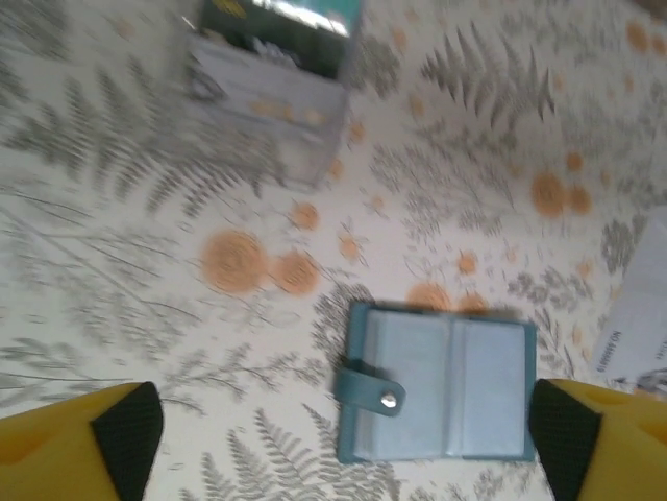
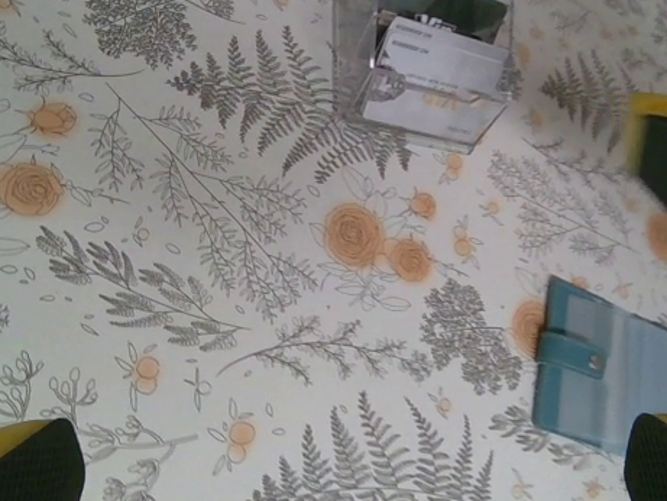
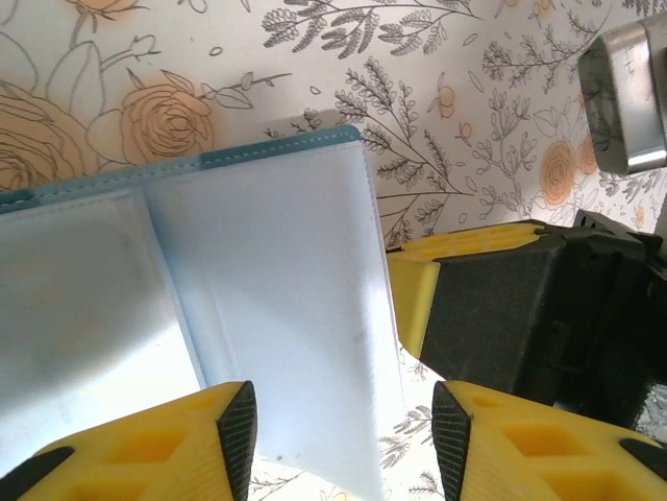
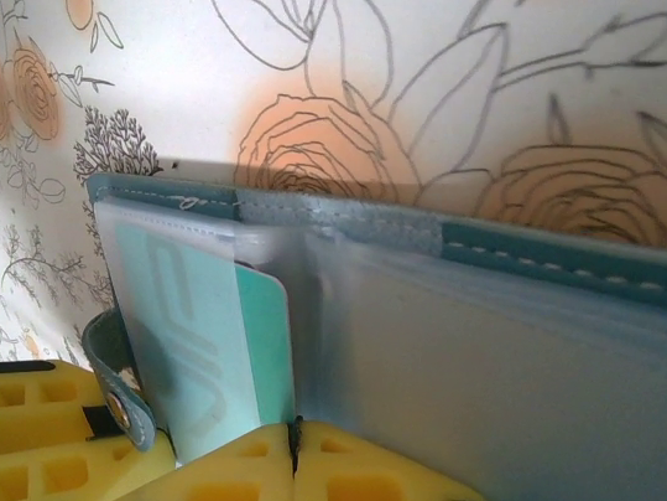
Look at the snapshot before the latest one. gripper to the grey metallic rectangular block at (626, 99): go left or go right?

Right

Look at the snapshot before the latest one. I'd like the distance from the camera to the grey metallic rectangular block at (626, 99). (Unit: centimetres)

About 11.0 cm

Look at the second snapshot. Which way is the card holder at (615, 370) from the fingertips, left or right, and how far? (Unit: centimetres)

19.1 cm right

